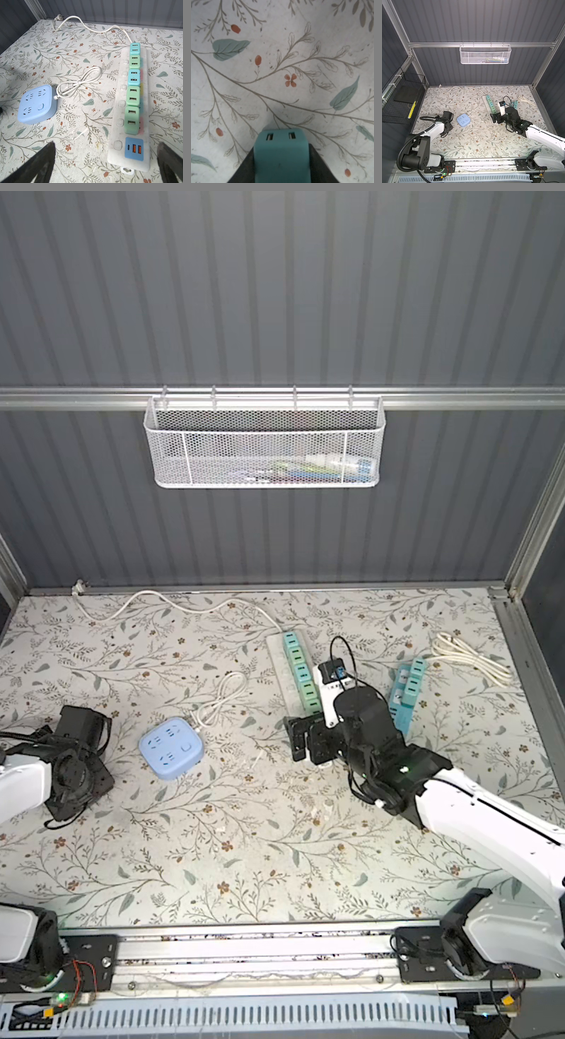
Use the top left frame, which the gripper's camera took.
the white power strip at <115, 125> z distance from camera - 0.222 meters
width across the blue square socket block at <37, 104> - 0.103 meters
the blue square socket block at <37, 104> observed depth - 0.287 meters
